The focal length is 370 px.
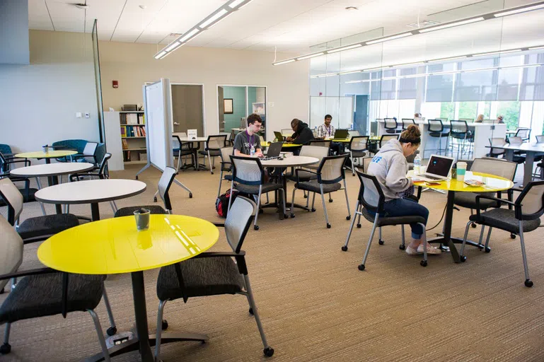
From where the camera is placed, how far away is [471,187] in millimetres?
3314

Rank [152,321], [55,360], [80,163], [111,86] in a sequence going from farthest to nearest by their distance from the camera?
1. [111,86]
2. [80,163]
3. [152,321]
4. [55,360]

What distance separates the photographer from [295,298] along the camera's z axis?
9.40 ft

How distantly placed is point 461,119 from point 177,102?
24.9 ft

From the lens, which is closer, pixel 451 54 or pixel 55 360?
pixel 55 360

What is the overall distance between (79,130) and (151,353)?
26.6 ft

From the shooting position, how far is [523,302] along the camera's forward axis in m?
2.77

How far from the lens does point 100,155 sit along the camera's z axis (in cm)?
701

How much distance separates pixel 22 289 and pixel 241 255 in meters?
1.18

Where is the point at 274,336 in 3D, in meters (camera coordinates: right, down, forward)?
(0.02, 1.00, 2.38)

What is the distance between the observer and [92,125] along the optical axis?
8.91 m

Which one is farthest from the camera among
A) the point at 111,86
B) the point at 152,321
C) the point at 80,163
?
the point at 111,86

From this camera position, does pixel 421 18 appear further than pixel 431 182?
Yes

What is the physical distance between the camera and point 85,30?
28.2ft

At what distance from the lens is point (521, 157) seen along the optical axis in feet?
23.2

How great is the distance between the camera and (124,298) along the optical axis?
2.89 m

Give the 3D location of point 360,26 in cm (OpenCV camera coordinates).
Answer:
(198, -346, 830)

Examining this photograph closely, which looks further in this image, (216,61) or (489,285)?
(216,61)

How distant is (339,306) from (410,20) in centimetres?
711

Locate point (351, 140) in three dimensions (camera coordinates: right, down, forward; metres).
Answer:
(1.67, -0.85, 7.75)

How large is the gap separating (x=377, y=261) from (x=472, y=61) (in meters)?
7.18

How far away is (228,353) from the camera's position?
7.31 feet

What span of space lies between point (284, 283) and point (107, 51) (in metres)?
8.97
